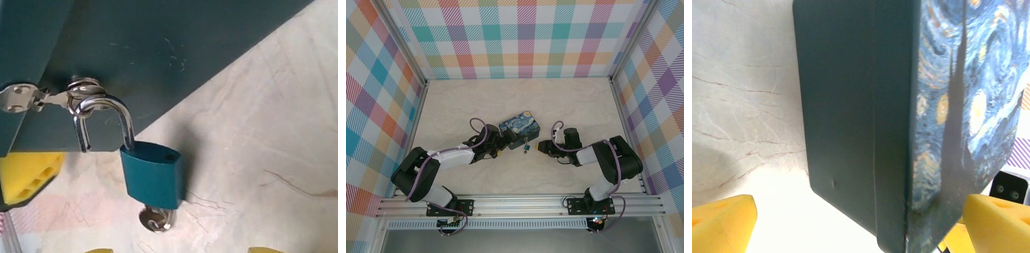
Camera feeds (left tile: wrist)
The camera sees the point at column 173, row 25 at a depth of 9.6 cm.
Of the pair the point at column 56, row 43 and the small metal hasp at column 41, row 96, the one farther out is the small metal hasp at column 41, row 96.
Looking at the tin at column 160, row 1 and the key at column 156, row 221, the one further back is the key.
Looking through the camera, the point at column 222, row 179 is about 12.3 cm away.
